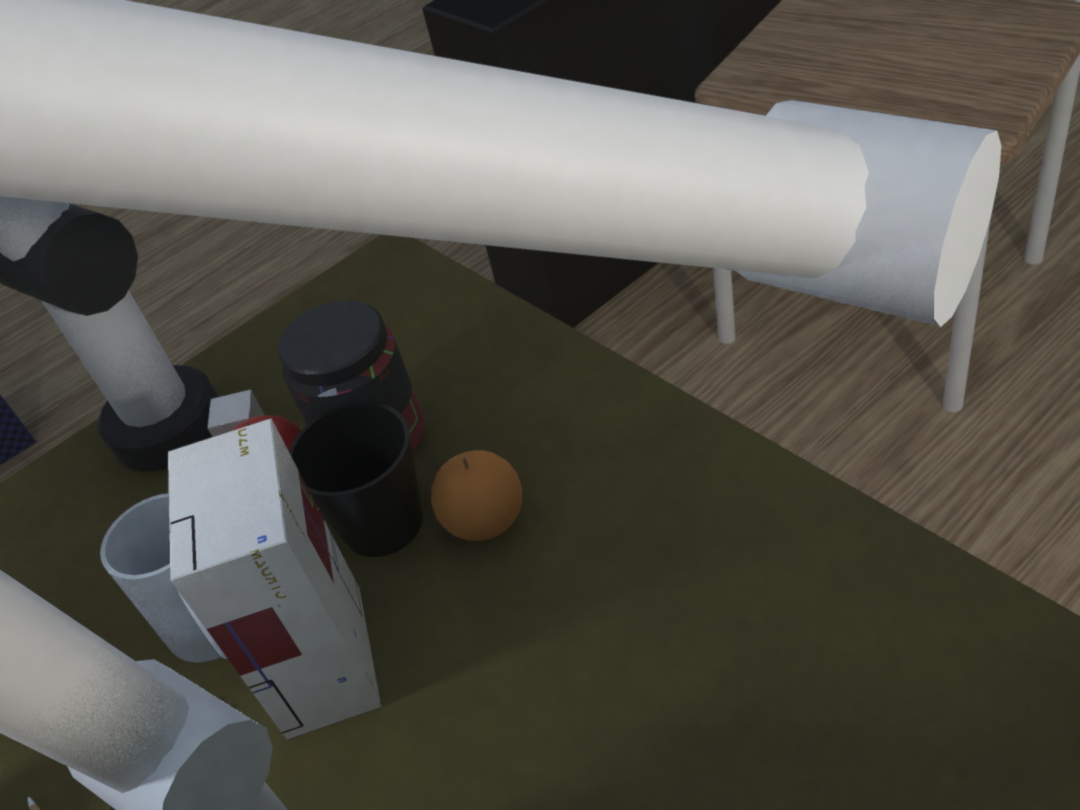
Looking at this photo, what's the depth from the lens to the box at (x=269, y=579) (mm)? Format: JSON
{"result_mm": 542}
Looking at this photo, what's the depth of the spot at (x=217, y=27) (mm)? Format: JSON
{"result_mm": 221}
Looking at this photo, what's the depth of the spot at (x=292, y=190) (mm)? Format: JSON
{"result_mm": 229}
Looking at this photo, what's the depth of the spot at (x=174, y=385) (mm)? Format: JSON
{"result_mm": 819}
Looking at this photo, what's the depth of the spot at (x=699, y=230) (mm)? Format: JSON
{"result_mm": 274}
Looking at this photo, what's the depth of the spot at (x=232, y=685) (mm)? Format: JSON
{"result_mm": 676}
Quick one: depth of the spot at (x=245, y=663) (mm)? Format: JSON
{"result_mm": 581}
